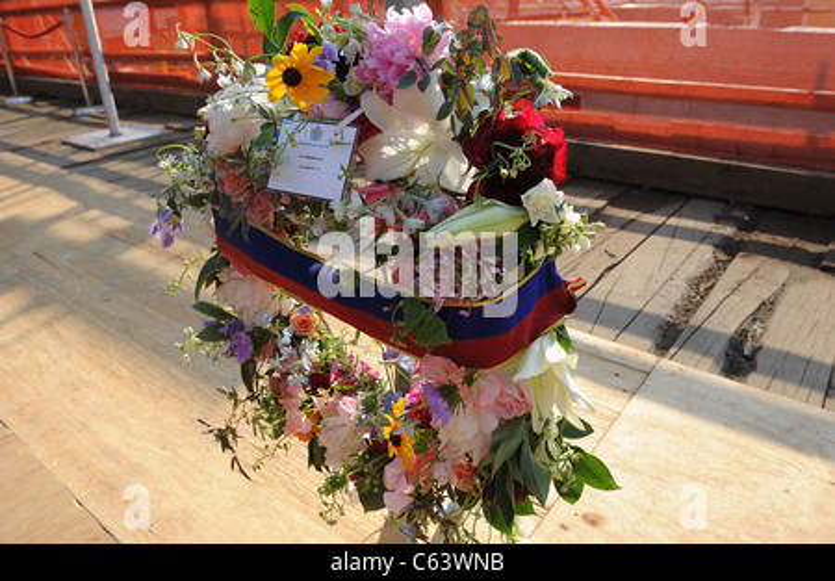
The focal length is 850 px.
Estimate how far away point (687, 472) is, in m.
1.424
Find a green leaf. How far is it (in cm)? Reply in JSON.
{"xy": [535, 474], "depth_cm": 96.9}
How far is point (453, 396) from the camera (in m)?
1.007
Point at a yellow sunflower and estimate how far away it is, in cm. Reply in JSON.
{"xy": [398, 435], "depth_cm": 105.0}
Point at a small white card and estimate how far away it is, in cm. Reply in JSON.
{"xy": [314, 158], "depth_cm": 101.3}
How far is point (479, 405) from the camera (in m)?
0.997
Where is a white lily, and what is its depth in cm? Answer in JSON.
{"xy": [412, 140], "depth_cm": 97.7}
